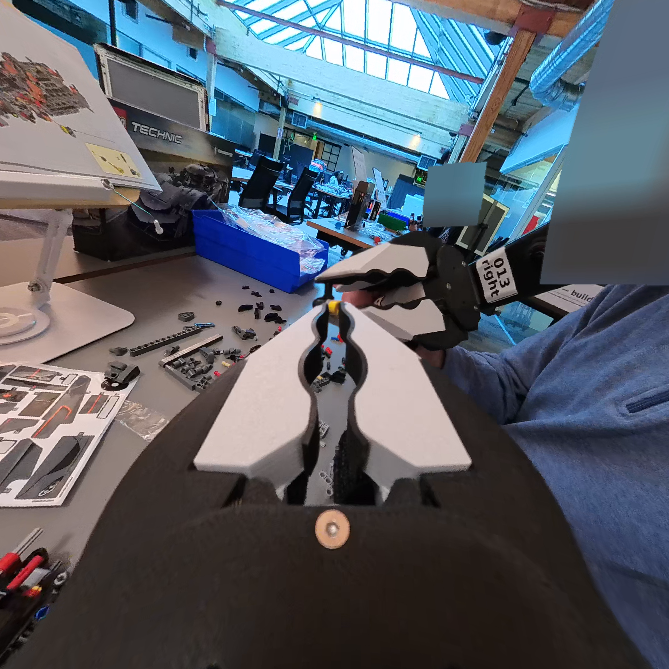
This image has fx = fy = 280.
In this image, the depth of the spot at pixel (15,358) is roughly 29.3 centimeters.
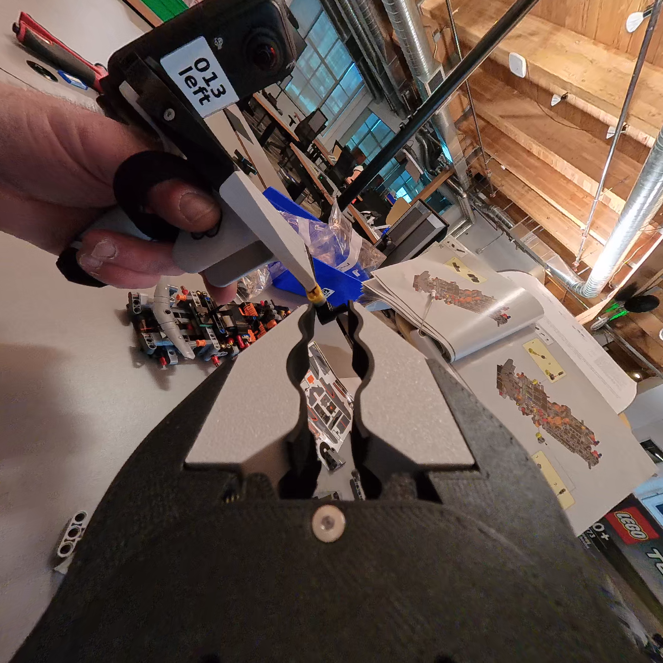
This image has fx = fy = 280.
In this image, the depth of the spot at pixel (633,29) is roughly 229.4 centimeters.
